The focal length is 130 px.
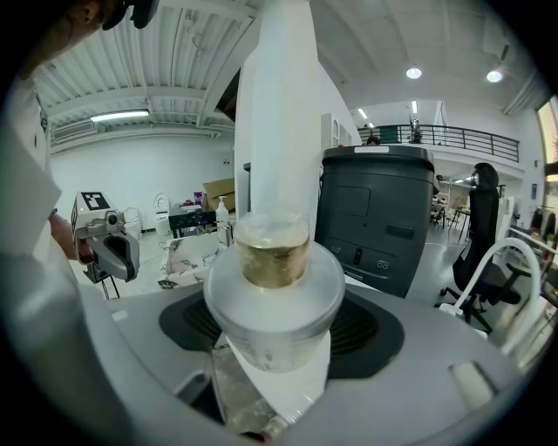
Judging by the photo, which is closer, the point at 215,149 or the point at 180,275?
the point at 180,275

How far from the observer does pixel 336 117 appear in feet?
5.22

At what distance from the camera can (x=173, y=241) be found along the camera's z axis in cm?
72.5

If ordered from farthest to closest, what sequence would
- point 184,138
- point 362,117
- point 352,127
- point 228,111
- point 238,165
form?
point 362,117
point 184,138
point 352,127
point 228,111
point 238,165

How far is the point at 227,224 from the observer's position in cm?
76.4

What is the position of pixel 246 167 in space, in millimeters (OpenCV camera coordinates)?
(-275, -420, 1018)

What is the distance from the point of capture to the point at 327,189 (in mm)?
629

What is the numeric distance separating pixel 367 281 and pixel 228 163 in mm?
4142

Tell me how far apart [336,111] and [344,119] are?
35.3 cm

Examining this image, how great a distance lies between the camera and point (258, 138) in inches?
19.48

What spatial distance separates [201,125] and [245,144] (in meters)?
2.49

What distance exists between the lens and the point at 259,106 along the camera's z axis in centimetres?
46.1

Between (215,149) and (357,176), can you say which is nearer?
(357,176)

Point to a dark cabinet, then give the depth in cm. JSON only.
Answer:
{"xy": [376, 219], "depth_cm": 47.8}

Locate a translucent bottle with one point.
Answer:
(275,300)

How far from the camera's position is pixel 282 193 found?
18.52 inches

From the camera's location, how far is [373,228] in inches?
19.27

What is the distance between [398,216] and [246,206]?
1.18 m

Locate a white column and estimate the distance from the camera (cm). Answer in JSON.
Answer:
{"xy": [279, 104], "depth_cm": 37.5}

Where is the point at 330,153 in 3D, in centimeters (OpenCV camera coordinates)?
(21.9, -28.7, 52.3)

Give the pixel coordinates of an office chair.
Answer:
(479, 235)
